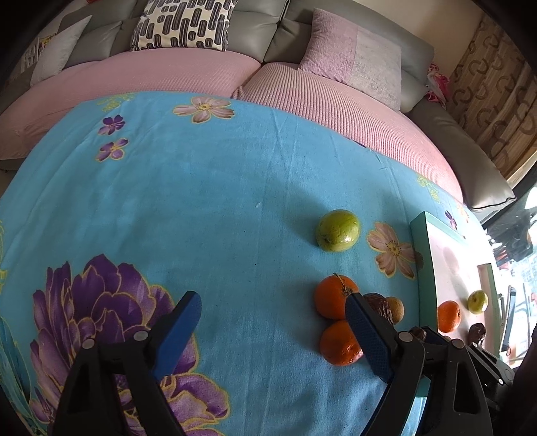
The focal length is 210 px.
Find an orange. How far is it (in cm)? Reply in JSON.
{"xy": [332, 291], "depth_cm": 13.8}
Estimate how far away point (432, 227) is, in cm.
23.5
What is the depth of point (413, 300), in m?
0.185
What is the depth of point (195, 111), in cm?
23.3
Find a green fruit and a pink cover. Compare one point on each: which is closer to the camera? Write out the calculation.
Green fruit: at (338, 229), depth ~ 16.5 cm
Pink cover: at (344, 109), depth ~ 37.7 cm
Compare the depths: 16.5 < 37.7
Answer: green fruit
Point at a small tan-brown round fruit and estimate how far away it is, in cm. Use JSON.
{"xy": [396, 305], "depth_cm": 15.2}
